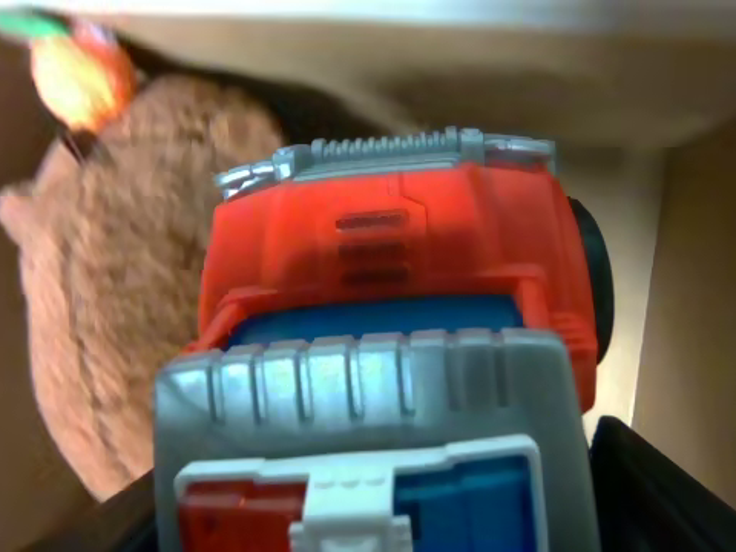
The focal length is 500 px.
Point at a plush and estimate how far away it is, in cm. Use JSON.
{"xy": [103, 353], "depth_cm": 10.0}
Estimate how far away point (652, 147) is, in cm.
15.9
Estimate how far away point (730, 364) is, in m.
0.120
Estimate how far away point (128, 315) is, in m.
0.102
